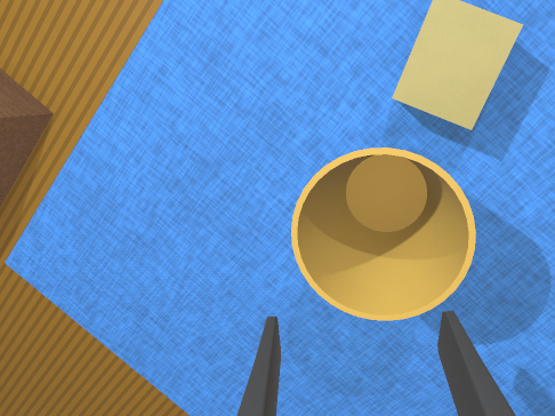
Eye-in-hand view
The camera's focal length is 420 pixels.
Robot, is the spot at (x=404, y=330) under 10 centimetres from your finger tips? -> no
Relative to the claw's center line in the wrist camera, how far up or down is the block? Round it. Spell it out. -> up five centimetres
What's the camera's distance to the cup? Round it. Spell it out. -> twenty-nine centimetres
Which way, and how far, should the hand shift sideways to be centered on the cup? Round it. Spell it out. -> right three centimetres
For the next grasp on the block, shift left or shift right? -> right
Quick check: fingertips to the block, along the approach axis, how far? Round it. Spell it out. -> fourteen centimetres
